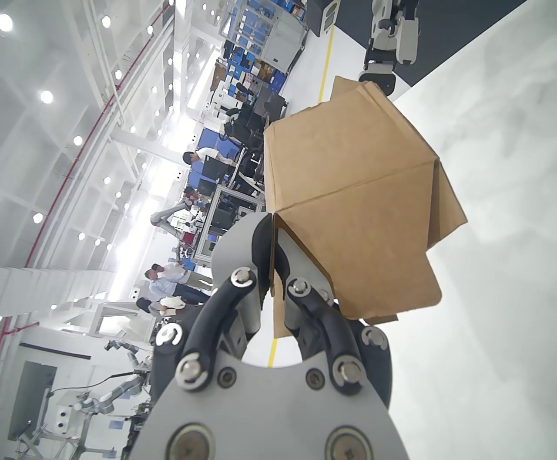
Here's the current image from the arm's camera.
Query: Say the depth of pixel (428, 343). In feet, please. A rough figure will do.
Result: about 1 ft
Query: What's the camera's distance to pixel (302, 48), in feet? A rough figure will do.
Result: about 16 ft
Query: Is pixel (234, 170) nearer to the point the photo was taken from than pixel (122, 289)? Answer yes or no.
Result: yes
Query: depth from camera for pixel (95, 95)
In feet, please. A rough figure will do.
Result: about 16 ft
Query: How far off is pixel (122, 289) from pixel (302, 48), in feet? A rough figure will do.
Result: about 29 ft
